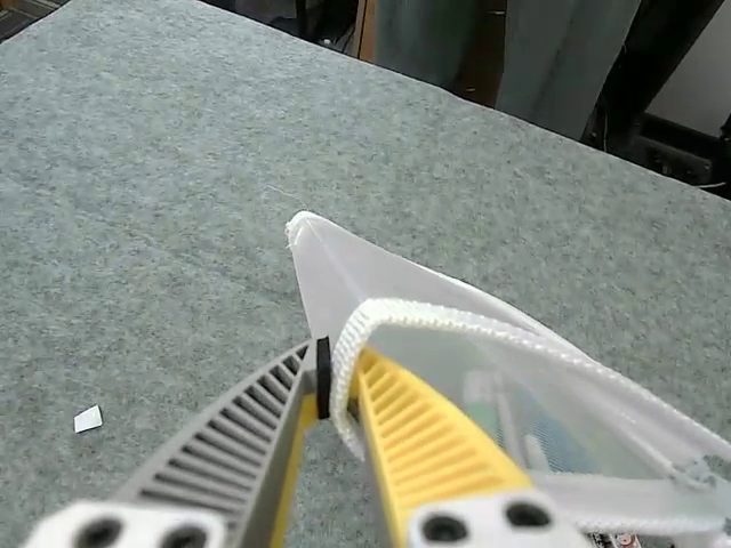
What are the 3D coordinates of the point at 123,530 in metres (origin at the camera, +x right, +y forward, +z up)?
(-0.031, 0.071, -0.036)

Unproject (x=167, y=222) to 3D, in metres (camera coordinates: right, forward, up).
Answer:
(-0.141, 0.396, 0.036)

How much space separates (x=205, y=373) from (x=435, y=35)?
2.378 feet

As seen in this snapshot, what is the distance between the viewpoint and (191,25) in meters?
0.534

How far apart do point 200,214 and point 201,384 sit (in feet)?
0.456

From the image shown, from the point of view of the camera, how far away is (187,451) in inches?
3.62

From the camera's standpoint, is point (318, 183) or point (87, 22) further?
point (87, 22)

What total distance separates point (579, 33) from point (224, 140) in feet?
1.994

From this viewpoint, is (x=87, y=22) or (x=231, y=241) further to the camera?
(x=87, y=22)

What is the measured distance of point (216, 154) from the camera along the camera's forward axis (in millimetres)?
441

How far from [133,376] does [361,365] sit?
25.2 cm

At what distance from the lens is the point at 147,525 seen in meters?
0.072

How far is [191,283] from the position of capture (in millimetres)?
369

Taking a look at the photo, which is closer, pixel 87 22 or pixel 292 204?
pixel 292 204

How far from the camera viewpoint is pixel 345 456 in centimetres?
31.8

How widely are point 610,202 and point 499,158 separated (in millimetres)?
107

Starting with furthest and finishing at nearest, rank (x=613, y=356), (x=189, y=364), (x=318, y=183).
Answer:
(x=318, y=183) > (x=613, y=356) > (x=189, y=364)

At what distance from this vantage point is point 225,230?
1.308 feet

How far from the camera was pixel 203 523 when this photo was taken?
0.237ft

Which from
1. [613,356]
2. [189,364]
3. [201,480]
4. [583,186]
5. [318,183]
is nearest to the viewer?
[201,480]

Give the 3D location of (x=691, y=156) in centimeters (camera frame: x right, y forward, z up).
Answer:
(101.0, 155.7, 33.7)

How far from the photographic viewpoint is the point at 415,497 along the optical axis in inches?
3.28

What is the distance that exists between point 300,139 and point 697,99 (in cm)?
149.8
